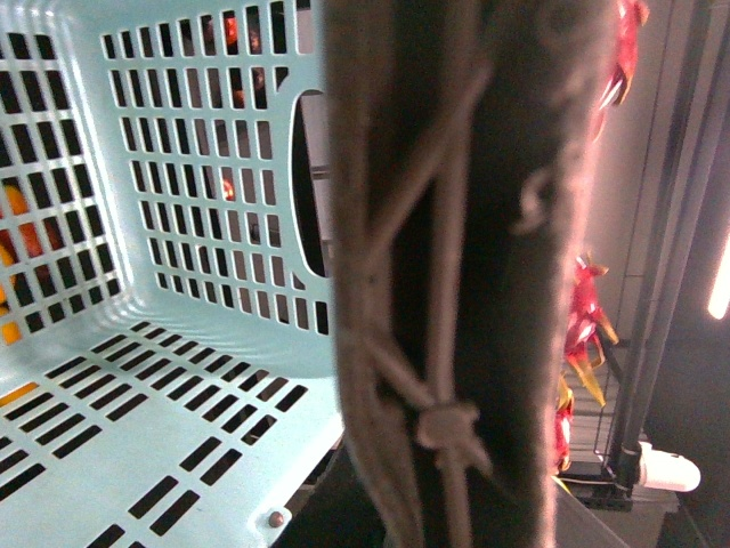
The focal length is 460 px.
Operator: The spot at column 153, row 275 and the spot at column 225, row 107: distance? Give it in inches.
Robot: That's roughly 6.0in.
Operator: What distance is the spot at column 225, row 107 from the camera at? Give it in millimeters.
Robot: 265mm.
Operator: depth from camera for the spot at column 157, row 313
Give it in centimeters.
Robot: 35.0cm, roughly.
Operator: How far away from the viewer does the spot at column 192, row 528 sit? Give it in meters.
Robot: Its depth is about 0.209m.
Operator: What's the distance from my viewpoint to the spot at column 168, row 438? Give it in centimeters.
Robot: 25.2cm or so.
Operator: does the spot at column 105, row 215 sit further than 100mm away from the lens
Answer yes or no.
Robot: Yes.
